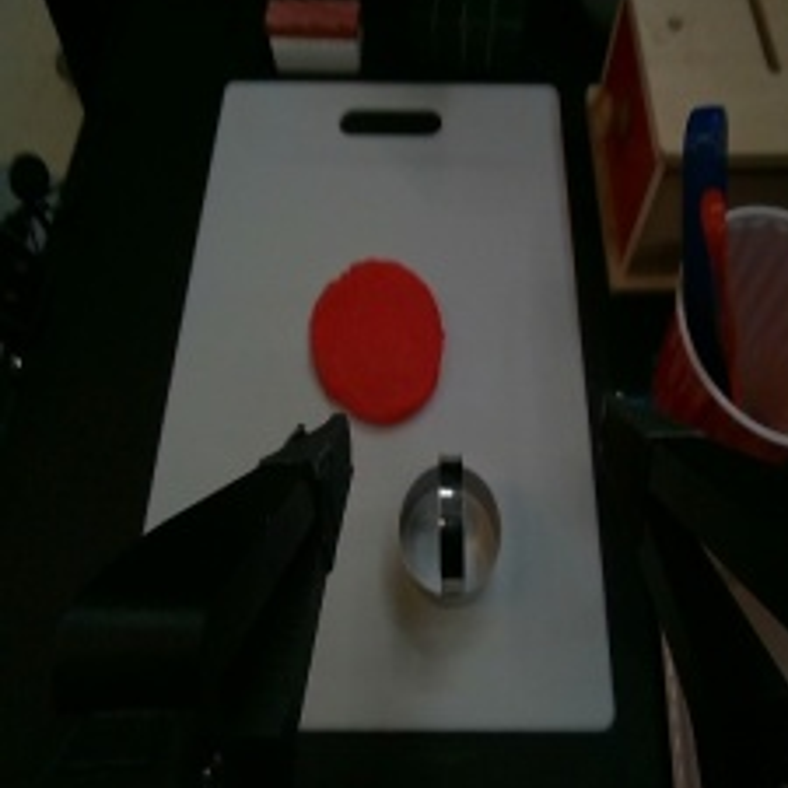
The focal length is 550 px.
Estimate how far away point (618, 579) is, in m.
0.319
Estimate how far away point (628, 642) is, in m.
0.307
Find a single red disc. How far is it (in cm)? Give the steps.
Pixel: (379, 334)
Edges: (309, 343), (443, 343)
Size in the image = 443 - 309 = 134 px
Actual size: about 8.6 cm
Depth = focal length * actual size / size in the image = 550 * 8.6 / 134 = 35.3 cm
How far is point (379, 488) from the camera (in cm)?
33.2
